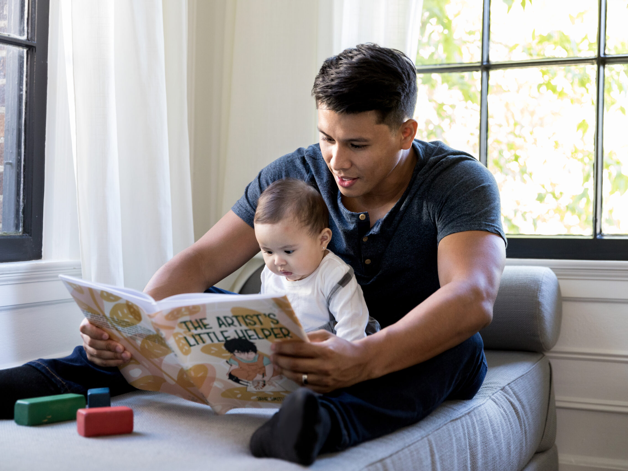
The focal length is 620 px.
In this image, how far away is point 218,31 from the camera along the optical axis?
230 cm

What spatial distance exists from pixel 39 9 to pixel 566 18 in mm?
1668

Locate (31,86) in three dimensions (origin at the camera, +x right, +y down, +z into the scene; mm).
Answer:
(-794, -419, 1721)

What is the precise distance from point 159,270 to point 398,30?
3.57ft

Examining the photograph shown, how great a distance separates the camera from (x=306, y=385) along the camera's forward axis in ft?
3.36

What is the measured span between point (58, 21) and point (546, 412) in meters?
1.74

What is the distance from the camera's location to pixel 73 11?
5.32ft

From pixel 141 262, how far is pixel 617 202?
1.54m

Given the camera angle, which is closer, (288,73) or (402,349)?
(402,349)

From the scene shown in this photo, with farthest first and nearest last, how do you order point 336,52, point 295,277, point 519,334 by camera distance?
point 336,52 → point 519,334 → point 295,277

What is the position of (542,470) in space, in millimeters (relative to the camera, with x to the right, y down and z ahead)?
(609, 629, 1661)

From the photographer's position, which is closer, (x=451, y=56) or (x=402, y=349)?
(x=402, y=349)

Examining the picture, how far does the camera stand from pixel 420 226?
1465 mm

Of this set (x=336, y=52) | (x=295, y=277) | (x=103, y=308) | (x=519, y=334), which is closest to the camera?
(x=103, y=308)

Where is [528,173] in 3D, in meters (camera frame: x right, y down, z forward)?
(0.74, -0.22, 2.15)

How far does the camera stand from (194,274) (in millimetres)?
1539

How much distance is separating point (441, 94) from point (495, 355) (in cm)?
98

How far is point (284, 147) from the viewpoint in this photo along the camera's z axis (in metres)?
2.15

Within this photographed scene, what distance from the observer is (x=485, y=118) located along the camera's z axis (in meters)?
2.19

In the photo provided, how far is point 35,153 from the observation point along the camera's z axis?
5.68 ft

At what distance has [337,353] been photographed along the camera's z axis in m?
1.01

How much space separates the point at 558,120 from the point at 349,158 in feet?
3.45

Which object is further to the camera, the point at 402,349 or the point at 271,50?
the point at 271,50
